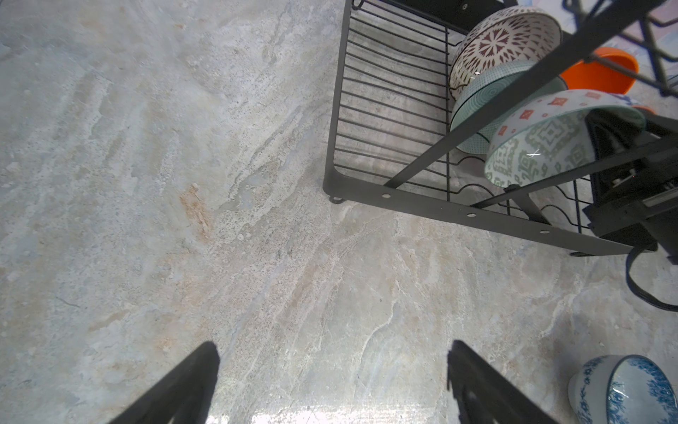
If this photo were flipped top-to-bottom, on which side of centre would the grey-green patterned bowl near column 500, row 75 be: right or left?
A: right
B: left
A: right
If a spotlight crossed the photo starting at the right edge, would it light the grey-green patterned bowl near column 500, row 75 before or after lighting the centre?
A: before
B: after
A: before
